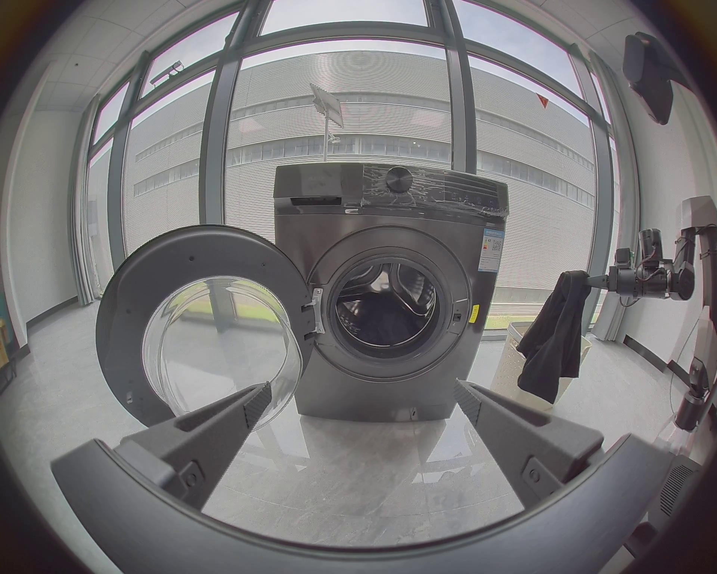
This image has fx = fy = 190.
distance camera the open door at (202, 321)
Use millimeters. Answer: 267 mm
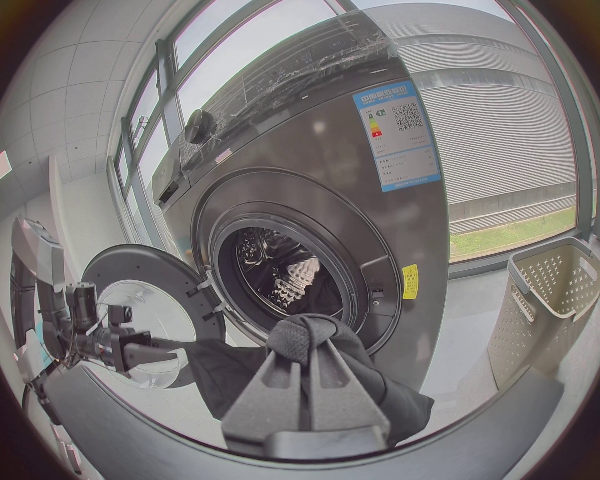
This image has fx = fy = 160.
distance camera pixel (167, 292)
Use millimeters. Answer: 318 mm
